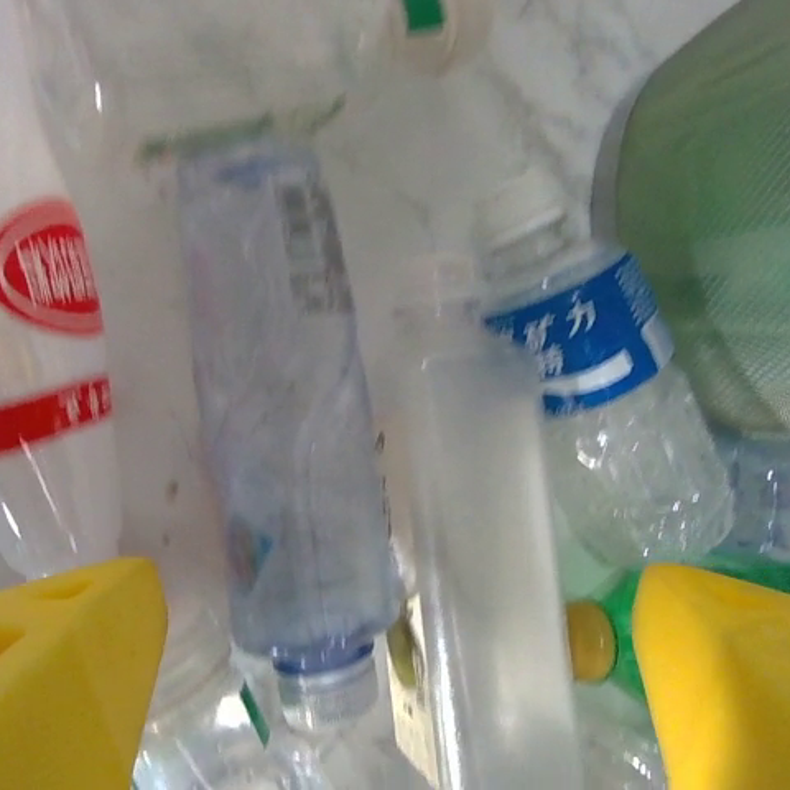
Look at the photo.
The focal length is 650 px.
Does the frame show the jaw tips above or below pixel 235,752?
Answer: above
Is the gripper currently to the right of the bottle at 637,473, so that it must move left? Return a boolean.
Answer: false
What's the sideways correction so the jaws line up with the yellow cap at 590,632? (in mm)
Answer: right by 72 mm
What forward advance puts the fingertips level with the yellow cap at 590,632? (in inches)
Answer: 3.9 in
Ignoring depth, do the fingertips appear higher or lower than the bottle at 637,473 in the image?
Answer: lower
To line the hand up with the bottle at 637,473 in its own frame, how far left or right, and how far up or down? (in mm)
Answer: right by 93 mm, down by 79 mm
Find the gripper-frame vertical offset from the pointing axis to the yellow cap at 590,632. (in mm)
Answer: down by 126 mm
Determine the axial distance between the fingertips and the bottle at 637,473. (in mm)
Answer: 137 mm
